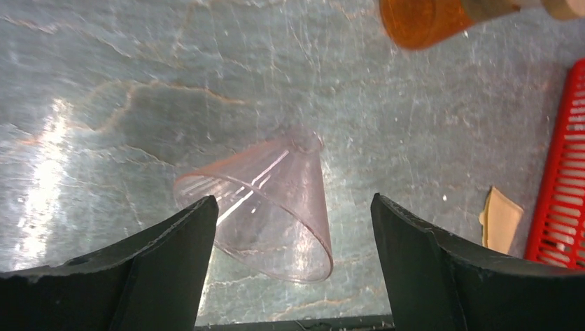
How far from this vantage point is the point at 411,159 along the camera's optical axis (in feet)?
1.118

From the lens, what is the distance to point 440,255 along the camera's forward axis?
77mm

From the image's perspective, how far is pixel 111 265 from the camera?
6.7 centimetres

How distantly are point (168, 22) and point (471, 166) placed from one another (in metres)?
0.392

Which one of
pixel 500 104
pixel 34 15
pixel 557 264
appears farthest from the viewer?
pixel 557 264

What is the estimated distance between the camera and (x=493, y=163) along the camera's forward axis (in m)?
0.428

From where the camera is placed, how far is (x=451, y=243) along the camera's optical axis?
3.39 inches

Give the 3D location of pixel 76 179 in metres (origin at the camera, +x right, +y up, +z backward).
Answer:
(-0.137, -0.009, -0.192)

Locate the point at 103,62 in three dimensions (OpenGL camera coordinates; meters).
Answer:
(-0.119, 0.065, -0.191)

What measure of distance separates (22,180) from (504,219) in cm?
56.7

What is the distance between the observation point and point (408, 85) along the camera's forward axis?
32.4 centimetres

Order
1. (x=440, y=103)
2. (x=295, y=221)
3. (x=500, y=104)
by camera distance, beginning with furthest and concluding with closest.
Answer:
(x=500, y=104)
(x=440, y=103)
(x=295, y=221)

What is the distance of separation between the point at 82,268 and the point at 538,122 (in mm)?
615

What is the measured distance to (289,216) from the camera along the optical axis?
272mm

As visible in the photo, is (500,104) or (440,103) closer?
(440,103)

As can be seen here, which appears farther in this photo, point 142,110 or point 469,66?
point 469,66

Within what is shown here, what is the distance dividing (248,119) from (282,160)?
0.046 m

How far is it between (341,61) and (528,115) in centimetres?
37.3

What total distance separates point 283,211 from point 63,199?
15.7cm

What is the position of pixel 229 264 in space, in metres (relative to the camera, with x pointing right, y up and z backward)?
(-0.052, -0.082, -0.250)

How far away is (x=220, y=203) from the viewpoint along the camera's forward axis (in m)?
0.239

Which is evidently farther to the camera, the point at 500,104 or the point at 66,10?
the point at 500,104

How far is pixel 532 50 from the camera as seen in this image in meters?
0.444
